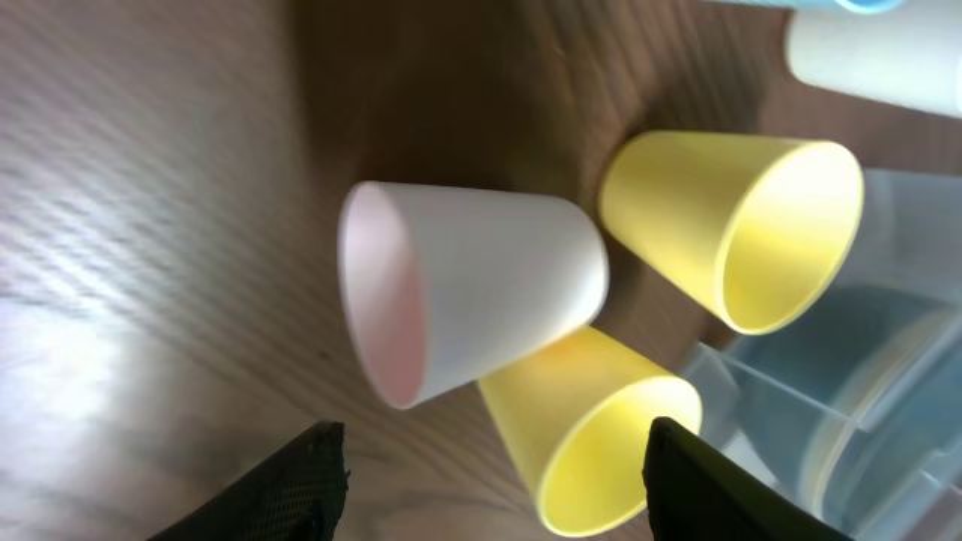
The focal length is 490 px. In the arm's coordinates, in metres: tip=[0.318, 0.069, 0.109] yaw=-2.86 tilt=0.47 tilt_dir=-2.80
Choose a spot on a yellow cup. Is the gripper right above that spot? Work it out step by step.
Yellow cup: pixel (732, 208)
Going straight down, the gripper lands at: (352, 250)
Offset right in the image ≈ 0.113 m
Offset up in the image ≈ 0.023 m
Image right, in the arm's axes = (cos(yaw), sin(yaw)) = (cos(-2.86), sin(-2.86)) = (-0.961, -0.278)
Image up, in the arm's axes = (-sin(yaw), cos(yaw)) = (0.278, -0.961)
Move = offset right × image right + offset up × image up = 0.113 × (-0.961, -0.278) + 0.023 × (0.278, -0.961) = (-0.102, -0.054) m
New position = tip + move = (0.318, 0.069) + (-0.102, -0.054) = (0.216, 0.015) m
Length of the move = √((-0.102)² + (-0.054)²) = 0.115 m
Lined up (within 0.02 m)? 0.115 ≥ 0.02, so no
